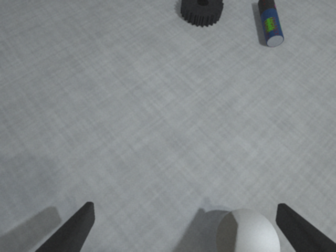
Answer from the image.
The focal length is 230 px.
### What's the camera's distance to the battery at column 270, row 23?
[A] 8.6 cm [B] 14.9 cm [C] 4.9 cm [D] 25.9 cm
D

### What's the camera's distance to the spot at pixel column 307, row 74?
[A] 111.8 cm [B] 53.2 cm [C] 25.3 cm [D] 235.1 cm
C

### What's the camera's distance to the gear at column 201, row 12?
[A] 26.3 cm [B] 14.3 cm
A

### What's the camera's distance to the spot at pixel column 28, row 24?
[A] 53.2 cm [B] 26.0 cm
B

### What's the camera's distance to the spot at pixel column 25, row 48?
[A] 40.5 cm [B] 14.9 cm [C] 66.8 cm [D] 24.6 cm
D

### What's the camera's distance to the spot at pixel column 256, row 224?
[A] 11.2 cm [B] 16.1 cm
B

